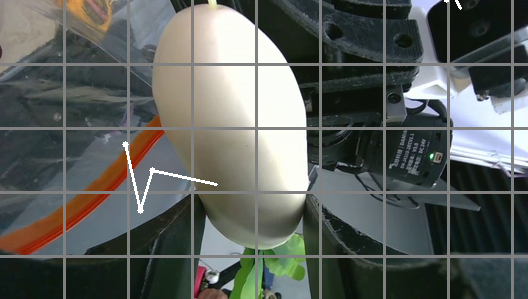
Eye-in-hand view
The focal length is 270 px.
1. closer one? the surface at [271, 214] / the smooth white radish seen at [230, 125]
the smooth white radish seen at [230, 125]
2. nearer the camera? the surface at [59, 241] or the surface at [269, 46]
the surface at [269, 46]
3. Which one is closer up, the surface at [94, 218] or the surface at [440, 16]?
the surface at [440, 16]
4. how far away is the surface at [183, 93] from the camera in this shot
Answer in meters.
0.091 meters
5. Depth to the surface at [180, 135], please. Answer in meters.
0.101 meters
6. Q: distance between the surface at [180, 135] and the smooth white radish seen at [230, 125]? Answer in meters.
0.021 meters
